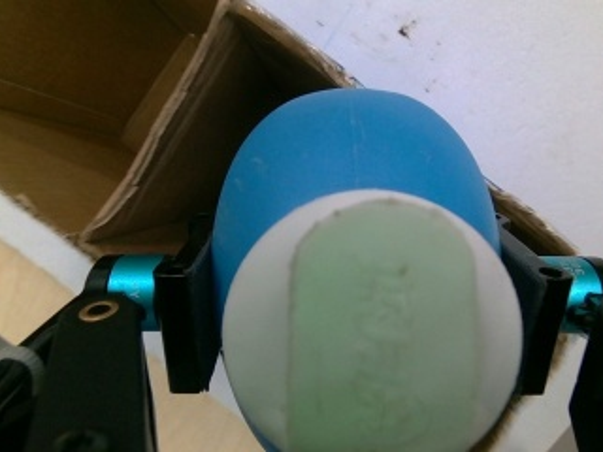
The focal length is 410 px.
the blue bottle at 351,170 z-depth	7.7 cm
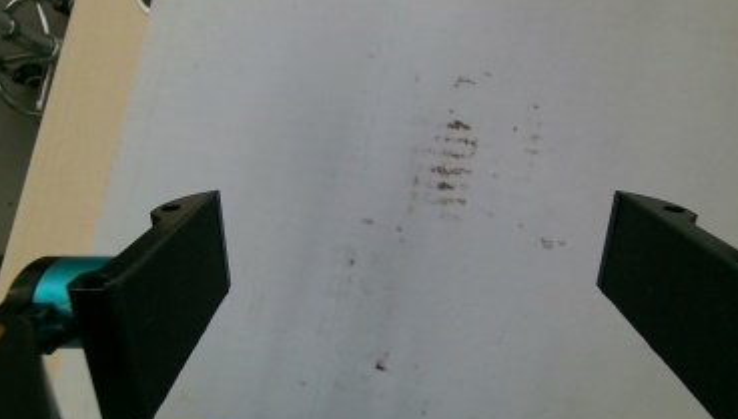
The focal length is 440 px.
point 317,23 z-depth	33.4 cm
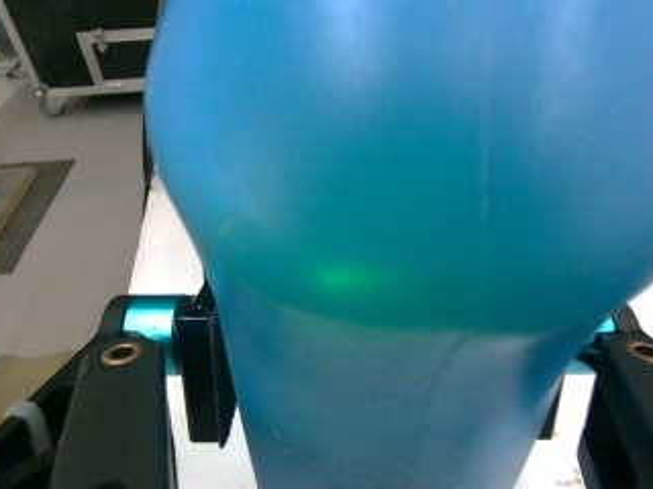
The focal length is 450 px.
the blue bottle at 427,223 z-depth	4.3 cm
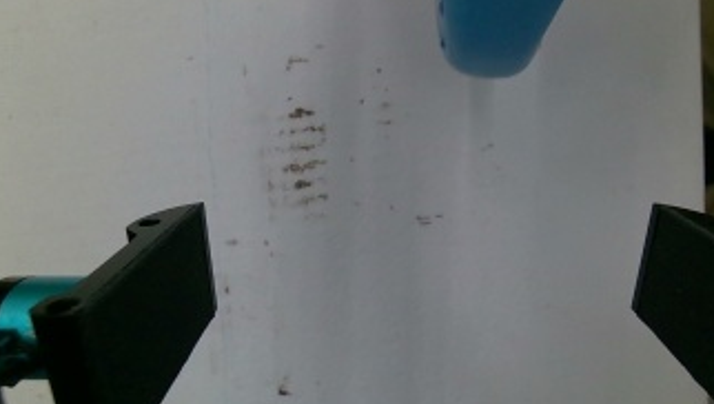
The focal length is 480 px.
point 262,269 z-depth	31.6 cm
